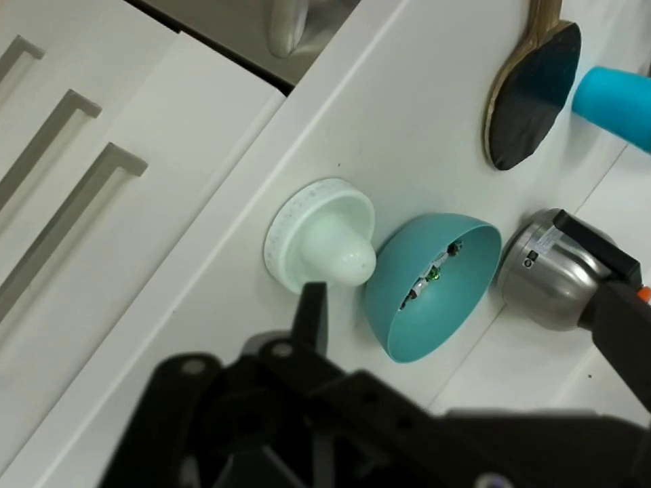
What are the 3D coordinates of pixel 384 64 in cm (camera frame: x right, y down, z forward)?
(4.5, -13.7, 37.5)

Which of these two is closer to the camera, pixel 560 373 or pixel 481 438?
pixel 481 438

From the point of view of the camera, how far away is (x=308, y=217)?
1.241 feet

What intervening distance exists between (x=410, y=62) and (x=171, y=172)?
215 mm

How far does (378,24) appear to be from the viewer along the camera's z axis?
363mm

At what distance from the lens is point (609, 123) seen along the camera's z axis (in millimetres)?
589

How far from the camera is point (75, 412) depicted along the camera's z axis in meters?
0.383

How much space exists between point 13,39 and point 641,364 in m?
0.935

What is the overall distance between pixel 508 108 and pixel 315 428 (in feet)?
1.595

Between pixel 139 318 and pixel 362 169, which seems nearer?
pixel 139 318

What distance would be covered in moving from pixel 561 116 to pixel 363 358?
40.4 centimetres

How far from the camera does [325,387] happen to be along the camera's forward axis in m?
0.095

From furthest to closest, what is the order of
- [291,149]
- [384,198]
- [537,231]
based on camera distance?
[537,231], [384,198], [291,149]

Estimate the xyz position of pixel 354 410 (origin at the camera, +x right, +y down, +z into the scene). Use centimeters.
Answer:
(0.5, 3.0, 8.8)

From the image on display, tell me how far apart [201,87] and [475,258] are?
0.348 metres

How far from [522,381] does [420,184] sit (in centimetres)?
51.4

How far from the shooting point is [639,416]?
0.729m

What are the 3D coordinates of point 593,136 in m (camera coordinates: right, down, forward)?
(0.414, -0.167, 0.739)

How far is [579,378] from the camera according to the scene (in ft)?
2.591

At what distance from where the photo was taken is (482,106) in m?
0.493

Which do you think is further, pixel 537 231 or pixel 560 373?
pixel 560 373

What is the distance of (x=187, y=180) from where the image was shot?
41.0cm

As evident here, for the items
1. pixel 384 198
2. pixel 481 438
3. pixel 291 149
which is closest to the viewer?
pixel 481 438
